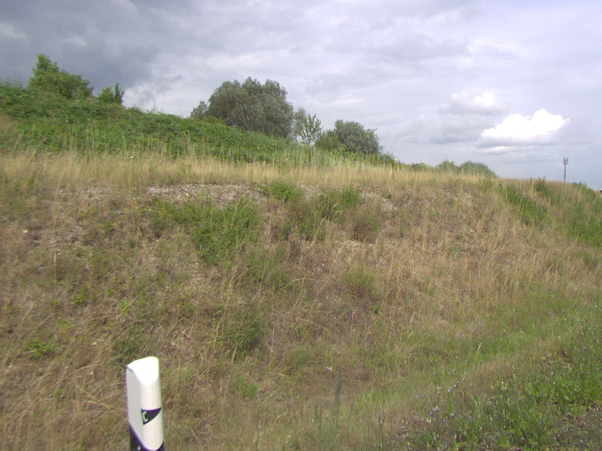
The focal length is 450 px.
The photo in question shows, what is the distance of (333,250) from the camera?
745 cm

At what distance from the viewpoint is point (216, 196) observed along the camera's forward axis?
7124 millimetres

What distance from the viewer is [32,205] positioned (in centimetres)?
610

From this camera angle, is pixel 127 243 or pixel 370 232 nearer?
pixel 127 243

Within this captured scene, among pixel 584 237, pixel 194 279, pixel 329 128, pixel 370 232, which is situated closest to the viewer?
pixel 194 279

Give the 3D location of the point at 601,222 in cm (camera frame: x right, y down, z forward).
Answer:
(1130, -10, 1585)

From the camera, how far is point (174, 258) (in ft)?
19.6

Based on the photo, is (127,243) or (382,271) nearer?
(127,243)

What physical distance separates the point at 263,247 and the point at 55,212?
2.68m

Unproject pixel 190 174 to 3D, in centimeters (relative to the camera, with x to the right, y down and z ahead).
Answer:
(-204, -93, 863)

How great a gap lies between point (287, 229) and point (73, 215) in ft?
9.96

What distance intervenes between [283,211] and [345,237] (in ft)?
3.97

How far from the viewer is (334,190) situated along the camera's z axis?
30.2ft

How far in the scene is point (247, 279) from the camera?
6.07m

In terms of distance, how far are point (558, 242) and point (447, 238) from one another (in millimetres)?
5367

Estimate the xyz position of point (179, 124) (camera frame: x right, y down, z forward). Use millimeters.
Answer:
(-6036, -4898, 23069)

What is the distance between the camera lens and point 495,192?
14.3 metres

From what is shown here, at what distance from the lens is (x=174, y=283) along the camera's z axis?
5.75 meters

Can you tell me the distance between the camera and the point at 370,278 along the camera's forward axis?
22.9ft

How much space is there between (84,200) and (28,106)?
14.9m

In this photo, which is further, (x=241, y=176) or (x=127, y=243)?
(x=241, y=176)

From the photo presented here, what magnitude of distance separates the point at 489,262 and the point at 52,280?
7.72 m

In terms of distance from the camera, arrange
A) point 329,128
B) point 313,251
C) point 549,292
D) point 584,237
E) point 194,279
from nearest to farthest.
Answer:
1. point 194,279
2. point 313,251
3. point 549,292
4. point 584,237
5. point 329,128
